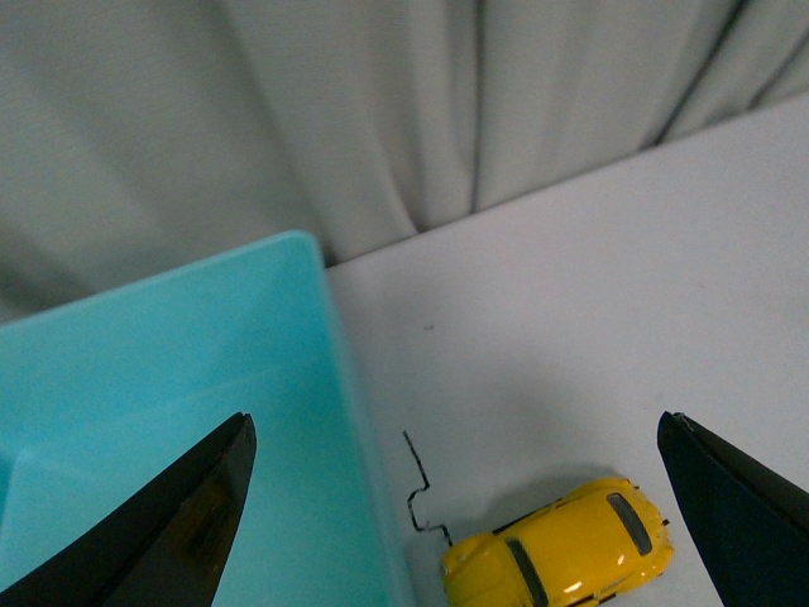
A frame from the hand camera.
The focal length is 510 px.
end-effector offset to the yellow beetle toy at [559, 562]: Right 5.5cm; down 12.2cm; forward 4.9cm.
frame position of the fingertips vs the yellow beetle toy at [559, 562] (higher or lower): Higher.
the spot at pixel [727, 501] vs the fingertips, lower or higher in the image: Lower.
